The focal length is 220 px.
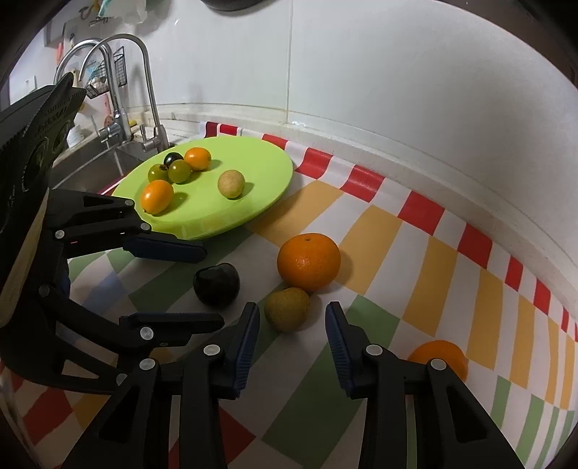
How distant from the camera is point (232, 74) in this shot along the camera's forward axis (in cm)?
25.8

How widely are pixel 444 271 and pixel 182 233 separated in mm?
226

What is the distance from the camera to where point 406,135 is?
19.5 centimetres

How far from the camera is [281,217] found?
0.202 m

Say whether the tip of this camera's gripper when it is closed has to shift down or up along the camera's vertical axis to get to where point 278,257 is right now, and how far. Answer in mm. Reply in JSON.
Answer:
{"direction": "up", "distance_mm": 31}

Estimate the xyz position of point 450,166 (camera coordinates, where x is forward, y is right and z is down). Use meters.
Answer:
(0.183, 0.170, -0.088)

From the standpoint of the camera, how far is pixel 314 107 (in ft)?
0.776

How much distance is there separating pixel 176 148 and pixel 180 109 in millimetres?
197

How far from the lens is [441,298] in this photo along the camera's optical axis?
148 millimetres

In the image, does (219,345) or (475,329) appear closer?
(219,345)

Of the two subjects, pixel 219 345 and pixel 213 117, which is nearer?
pixel 219 345

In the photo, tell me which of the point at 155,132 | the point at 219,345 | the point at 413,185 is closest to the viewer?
the point at 219,345

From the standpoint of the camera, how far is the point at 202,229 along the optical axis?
16.2 centimetres

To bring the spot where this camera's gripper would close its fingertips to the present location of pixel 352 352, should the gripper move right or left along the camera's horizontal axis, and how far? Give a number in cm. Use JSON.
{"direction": "right", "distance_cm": 2.2}

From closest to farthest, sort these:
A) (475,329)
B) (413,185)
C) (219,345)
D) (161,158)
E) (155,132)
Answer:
(219,345) → (475,329) → (413,185) → (161,158) → (155,132)

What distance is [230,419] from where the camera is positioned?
9.2 cm

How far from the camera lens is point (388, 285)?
0.157 m

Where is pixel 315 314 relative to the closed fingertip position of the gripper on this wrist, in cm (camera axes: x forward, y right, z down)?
(1.1, 1.4, 0.6)

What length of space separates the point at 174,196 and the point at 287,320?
186mm

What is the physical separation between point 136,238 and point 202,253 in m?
0.048

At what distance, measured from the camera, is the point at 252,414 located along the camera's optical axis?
0.313 ft

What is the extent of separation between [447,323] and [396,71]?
0.237 meters

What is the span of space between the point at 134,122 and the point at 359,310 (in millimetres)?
796

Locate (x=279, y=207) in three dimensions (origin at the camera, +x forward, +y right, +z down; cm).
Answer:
(21.1, -1.2, -3.9)

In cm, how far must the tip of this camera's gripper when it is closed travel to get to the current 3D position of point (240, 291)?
4.3

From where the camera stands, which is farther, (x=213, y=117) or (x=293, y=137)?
(x=213, y=117)

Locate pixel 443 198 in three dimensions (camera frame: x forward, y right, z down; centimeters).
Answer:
(19.6, 16.3, -5.4)
